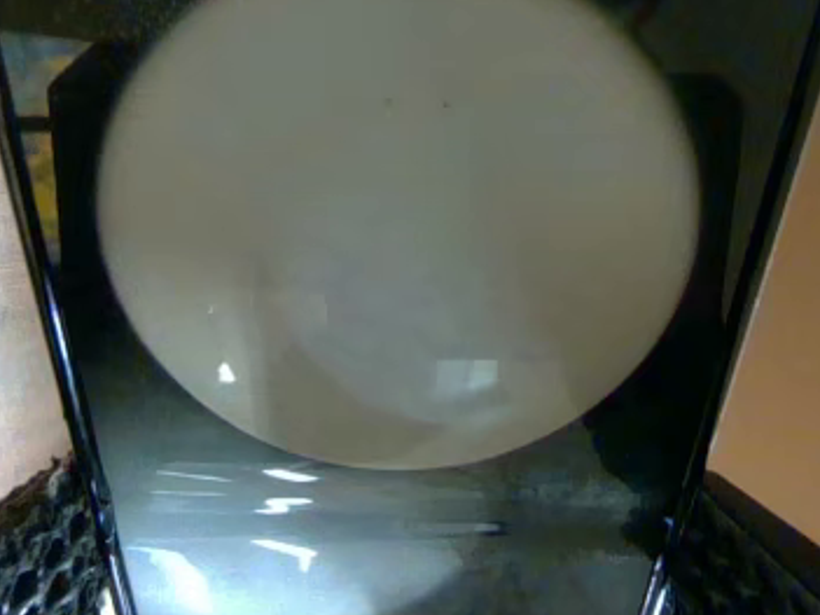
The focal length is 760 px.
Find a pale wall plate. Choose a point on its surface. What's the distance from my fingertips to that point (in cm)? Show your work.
Where the fingertips would meet: at (393, 509), depth ≈ 9.5 cm
Pale wall plate: at (402, 190), depth ≈ 7.3 cm
Forward = object depth - fingertip depth = 7.3 - 9.5 = -2.2 cm
Right of the fingertips ≈ 0.1 cm
Down from the fingertips ≈ -3.9 cm
Total distance = sqrt(forward^2 + right^2 + down^2) = sqrt((-2.2)^2 + 0.1^2 + (-3.9)^2) = 4.5 cm
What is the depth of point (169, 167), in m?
0.07
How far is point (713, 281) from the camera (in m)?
0.08
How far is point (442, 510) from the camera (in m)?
0.09
